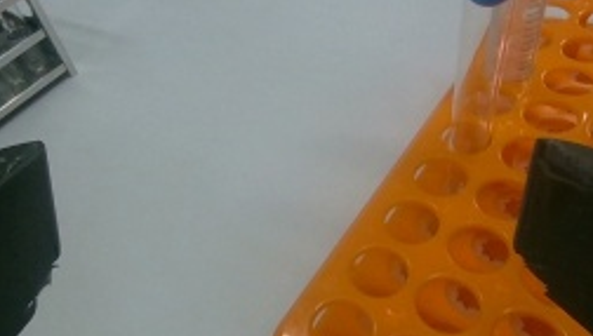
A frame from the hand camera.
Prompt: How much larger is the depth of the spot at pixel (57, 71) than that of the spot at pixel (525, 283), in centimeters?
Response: 20.3 cm

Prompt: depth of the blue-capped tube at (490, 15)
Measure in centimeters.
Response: 15.0 cm

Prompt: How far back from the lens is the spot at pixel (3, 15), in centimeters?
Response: 33.1 cm

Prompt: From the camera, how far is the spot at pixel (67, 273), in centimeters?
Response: 24.3 cm

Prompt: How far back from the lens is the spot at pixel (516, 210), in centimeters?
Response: 17.8 cm

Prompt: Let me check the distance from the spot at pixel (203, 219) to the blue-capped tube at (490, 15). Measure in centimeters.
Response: 16.1 cm

